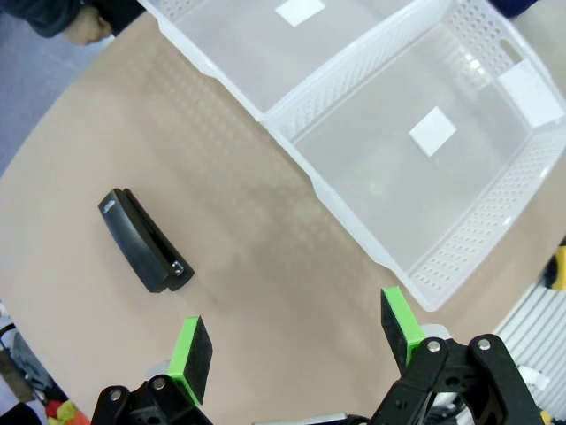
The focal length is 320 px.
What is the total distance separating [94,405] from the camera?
32.2 cm

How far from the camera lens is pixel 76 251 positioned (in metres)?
0.323

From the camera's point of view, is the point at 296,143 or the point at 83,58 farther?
the point at 83,58

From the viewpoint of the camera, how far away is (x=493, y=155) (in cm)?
31.7

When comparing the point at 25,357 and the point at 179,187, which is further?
the point at 25,357

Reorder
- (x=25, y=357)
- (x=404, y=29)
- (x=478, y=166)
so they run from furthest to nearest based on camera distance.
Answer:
(x=25, y=357)
(x=478, y=166)
(x=404, y=29)

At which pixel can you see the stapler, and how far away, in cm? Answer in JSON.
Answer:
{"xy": [142, 242], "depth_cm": 27.5}

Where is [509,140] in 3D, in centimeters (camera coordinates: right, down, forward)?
(27.4, -9.4, 31.6)

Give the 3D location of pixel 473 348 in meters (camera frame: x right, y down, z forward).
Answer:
(0.063, 0.044, 0.088)

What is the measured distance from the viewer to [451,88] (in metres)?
0.317

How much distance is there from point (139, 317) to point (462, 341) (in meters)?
0.375

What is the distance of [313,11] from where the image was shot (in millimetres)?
319

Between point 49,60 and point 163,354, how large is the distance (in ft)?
5.799

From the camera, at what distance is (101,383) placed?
0.322 m

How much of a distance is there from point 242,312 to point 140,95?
0.267 meters

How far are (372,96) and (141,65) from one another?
0.876 ft

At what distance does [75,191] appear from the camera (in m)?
0.323

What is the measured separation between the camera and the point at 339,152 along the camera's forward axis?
1.048 ft
